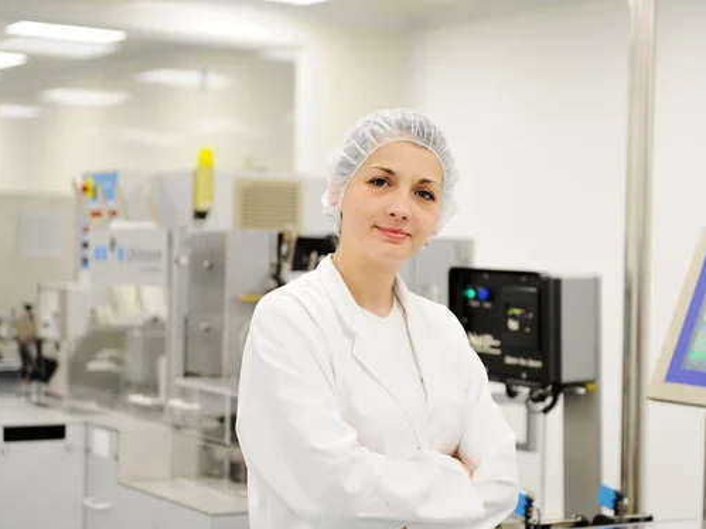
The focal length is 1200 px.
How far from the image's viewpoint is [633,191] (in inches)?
132

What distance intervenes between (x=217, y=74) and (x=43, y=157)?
1.08m

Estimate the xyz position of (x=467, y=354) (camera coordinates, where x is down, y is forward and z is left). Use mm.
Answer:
(161, 2145, -205)

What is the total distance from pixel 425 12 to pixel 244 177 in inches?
91.4

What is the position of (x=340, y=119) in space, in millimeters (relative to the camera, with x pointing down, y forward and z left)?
(-825, 6819, 72)

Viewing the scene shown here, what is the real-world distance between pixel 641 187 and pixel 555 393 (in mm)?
688

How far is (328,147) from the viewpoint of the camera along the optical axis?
673 centimetres

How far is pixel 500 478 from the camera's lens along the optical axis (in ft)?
6.65

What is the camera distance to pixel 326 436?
1.82 m

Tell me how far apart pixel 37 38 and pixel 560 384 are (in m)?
3.73

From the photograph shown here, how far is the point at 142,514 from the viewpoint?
4414 mm

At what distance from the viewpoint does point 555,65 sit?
19.9 feet

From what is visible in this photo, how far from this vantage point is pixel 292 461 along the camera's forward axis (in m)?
1.84

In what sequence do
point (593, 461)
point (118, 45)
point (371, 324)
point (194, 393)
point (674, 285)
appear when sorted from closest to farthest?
point (371, 324) → point (593, 461) → point (194, 393) → point (674, 285) → point (118, 45)

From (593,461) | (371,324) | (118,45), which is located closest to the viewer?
(371,324)

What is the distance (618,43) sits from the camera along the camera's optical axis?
567cm

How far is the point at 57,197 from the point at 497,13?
2.54m

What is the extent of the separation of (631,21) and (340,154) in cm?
152

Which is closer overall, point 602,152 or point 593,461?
point 593,461

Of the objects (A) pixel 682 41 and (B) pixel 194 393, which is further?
(A) pixel 682 41

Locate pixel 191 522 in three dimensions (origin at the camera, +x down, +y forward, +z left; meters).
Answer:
(0.87, 4.04, 0.54)

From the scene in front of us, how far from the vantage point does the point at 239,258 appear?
14.4 feet
